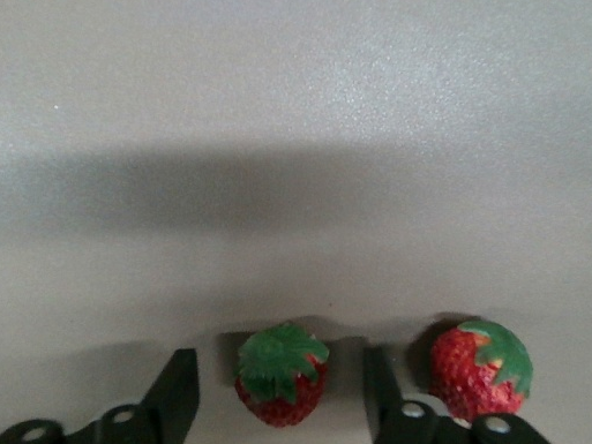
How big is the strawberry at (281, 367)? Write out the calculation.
Physical size ≈ 3.2 cm
Opposite edges: (275, 425), (287, 323)
Size in pixels = √((287 − 275)² + (425 − 323)²) = 103 px
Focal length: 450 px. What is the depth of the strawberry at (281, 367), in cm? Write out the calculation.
Distance = focal length × physical size / size in pixels = 450 × 3.2 / 103 = 14.0 cm
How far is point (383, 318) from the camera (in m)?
0.16
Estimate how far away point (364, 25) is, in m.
0.14
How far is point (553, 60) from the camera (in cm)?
14.4
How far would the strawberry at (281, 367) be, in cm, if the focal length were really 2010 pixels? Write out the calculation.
Distance = focal length × physical size / size in pixels = 2010 × 3.2 / 103 = 62.4 cm
